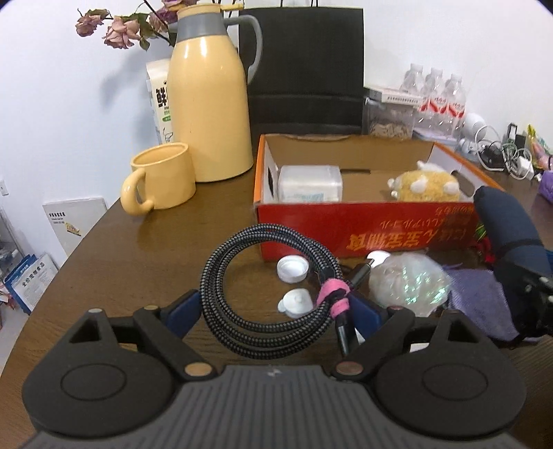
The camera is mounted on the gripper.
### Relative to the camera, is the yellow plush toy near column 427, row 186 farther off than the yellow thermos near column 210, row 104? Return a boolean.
False

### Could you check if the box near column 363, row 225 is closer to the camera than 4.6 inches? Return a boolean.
False

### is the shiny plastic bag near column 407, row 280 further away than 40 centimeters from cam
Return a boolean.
False

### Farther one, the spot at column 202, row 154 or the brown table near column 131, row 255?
The spot at column 202, row 154

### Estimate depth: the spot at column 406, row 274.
6.5 inches

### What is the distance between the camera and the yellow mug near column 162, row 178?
13.2 inches

